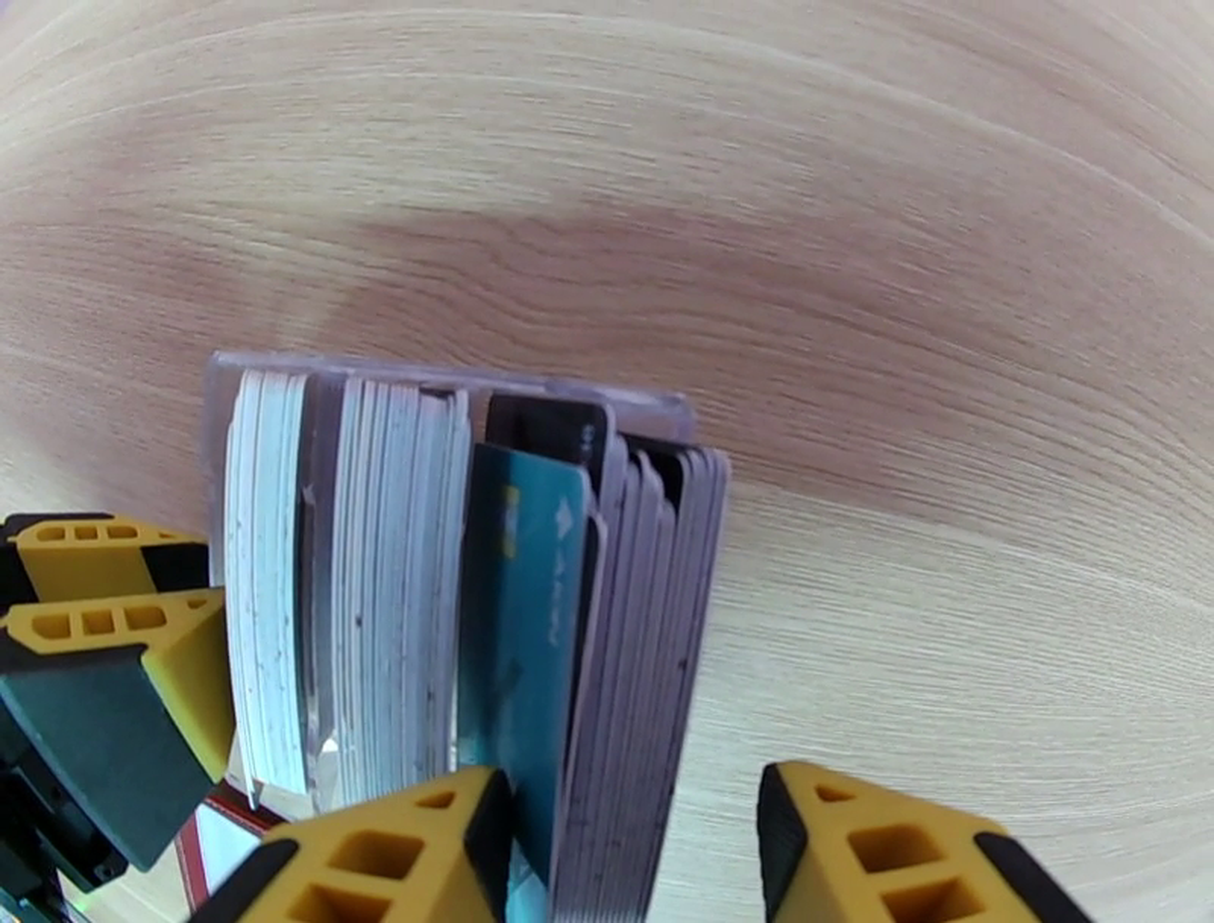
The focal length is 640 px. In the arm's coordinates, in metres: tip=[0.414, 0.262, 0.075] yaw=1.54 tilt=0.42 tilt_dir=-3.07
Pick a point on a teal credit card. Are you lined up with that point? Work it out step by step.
Teal credit card: pixel (528, 501)
Spot straight below the gripper: (640, 794)
Gap right in the picture ~ -0.014 m
Gap up in the picture ~ 0.046 m
Picture right, in the arm's axes = (cos(yaw), sin(yaw)) = (cos(1.54), sin(1.54)) = (0.031, 1.000)
Picture up, in the arm's axes = (-sin(yaw), cos(yaw)) = (-1.000, 0.031)
Move = gap right * picture right + gap up * picture up = -0.014 * (0.031, 1.000) + 0.046 * (-1.000, 0.031) = (-0.046, -0.013) m
Goal = tip + move = (0.414, 0.262) + (-0.046, -0.013) = (0.368, 0.249) m
Length of the move = sqrt((-0.046)**2 + (-0.013)**2) = 0.048 m
Lined up (within 0.02 m)? 0.048 >= 0.02, so no
